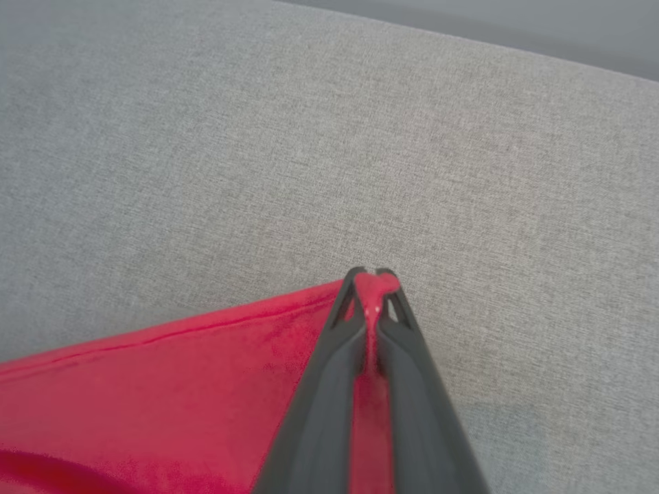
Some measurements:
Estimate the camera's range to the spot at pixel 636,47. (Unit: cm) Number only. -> 31.5
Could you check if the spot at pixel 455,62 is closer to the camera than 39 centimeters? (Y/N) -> Y
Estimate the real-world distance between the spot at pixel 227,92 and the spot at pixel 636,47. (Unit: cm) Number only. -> 41.3
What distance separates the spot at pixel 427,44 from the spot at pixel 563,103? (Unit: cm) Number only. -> 9.5
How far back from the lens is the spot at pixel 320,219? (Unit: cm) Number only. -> 19.5
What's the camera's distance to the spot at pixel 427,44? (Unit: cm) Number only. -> 21.9
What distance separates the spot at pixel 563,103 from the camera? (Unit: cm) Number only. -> 19.4
